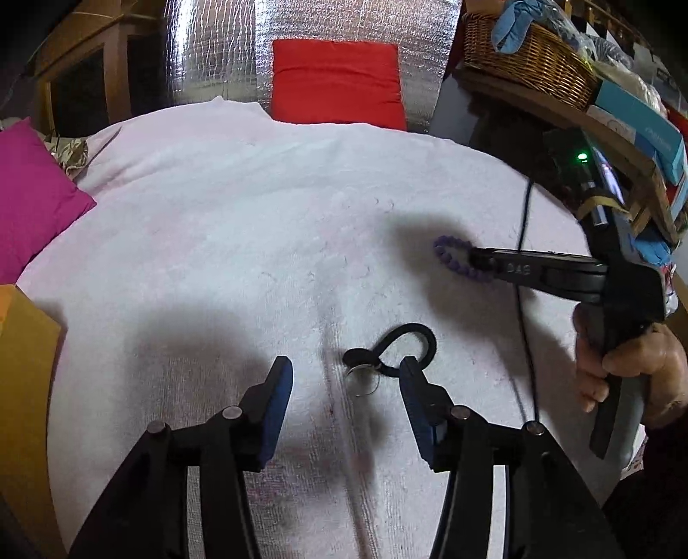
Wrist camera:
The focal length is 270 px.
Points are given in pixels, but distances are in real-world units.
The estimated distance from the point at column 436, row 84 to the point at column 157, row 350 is 1090 mm.
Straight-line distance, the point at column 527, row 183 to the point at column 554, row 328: 476 mm.
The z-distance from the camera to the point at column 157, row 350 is 141 mm.
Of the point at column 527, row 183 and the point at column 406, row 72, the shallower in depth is the point at column 527, row 183.
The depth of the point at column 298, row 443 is 121 mm.
